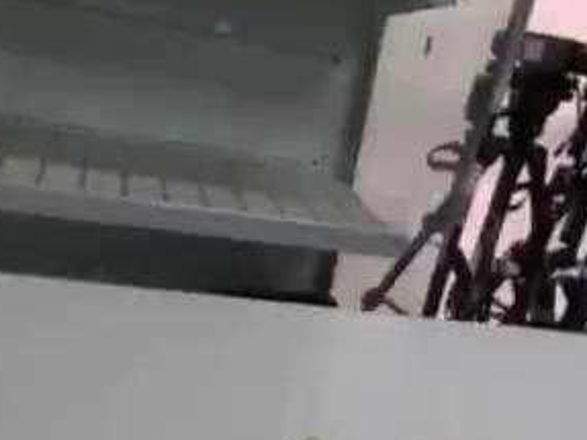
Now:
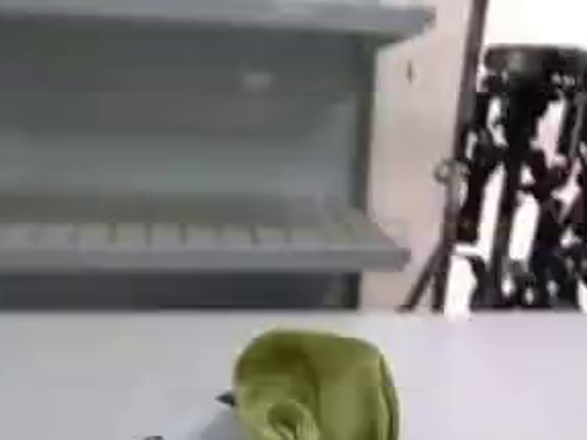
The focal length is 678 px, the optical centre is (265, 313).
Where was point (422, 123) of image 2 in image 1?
[426, 102]
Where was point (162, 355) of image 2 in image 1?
[176, 345]
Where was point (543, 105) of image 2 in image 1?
[555, 101]
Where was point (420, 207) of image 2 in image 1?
[405, 190]
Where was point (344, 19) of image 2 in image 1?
out of view
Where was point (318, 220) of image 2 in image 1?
[303, 190]
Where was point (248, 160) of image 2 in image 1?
[234, 115]
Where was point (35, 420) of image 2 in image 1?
[28, 427]
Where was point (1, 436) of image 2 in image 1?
out of view
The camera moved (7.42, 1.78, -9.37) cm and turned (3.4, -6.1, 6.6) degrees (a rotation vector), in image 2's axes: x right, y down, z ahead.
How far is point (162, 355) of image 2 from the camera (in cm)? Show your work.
Same point in image 1: (176, 345)
Lens distortion: small
With the camera's turn undone = (176, 345) rotated by (-3.4, 6.1, -6.6) degrees = (255, 391)
Parallax in x = 255 - 162 = 93 px
Pixels from centre = 255 - 265 = -10 px
Depth = (focal length * move right - pixels from centre * move ahead) / parallax = (678 * 7.42 - (-10) * (-9.37)) / 93 = (5030.76 - 93.7) / 93 = 4937.06 / 93 = 53.1 cm
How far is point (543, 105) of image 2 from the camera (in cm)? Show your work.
Same point in image 1: (555, 101)
Lens distortion: small
With the camera's turn undone = (555, 101) rotated by (-3.4, 6.1, -6.6) degrees = (613, 98)
Parallax in x = 613 - 543 = 70 px
Pixels from centre = 613 - 265 = 348 px
Depth = (focal length * move right - pixels from centre * move ahead) / parallax = (678 * 7.42 - 348 * (-9.37)) / 70 = (5030.76 - (-3260.76)) / 70 = 8291.52 / 70 = 118.5 cm
